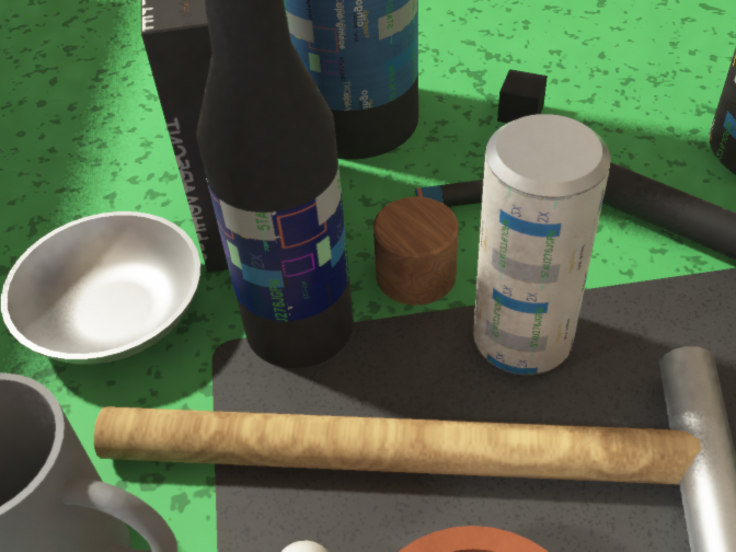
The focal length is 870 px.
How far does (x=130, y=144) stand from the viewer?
1.963 ft

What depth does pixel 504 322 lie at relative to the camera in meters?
0.425

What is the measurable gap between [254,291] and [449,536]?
0.146 m

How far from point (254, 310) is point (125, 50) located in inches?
12.96

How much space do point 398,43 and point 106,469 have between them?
11.48 inches

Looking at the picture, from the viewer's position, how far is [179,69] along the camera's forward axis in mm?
412

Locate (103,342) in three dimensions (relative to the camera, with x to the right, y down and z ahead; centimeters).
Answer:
(-14.4, 3.6, 48.0)

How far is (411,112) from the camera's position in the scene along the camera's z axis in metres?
0.576

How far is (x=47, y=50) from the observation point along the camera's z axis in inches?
26.70

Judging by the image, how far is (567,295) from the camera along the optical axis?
0.408m

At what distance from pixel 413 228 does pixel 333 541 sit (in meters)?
0.169

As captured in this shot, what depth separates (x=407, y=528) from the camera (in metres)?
0.402

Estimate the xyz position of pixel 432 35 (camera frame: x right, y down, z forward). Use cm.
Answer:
(4.9, -18.4, 66.9)

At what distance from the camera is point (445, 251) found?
1.525 feet

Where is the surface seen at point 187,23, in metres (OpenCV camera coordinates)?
(-0.081, -0.114, 0.398)

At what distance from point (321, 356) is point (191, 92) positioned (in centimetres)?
15.0

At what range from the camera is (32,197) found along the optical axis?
56.7 cm
